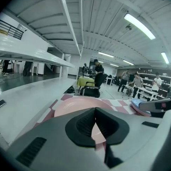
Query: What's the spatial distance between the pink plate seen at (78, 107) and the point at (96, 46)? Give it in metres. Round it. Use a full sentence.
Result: Between the pink plate seen at (78, 107) and the point at (96, 46), the distance is 4.1 m.
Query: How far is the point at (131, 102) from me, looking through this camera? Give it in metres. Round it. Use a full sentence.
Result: From the lens, the point at (131, 102) is about 0.3 m away.
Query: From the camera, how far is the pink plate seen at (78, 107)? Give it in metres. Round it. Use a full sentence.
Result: The photo places the pink plate seen at (78, 107) at a depth of 0.3 m.
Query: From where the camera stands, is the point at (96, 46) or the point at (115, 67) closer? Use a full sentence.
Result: Out of the point at (96, 46) and the point at (115, 67), closest to the camera is the point at (96, 46).
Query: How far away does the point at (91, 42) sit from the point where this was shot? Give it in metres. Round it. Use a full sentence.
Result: The estimated depth of the point at (91, 42) from the camera is 2.7 m.
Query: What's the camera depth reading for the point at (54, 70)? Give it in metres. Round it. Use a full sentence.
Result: The camera is separated from the point at (54, 70) by 4.3 m.
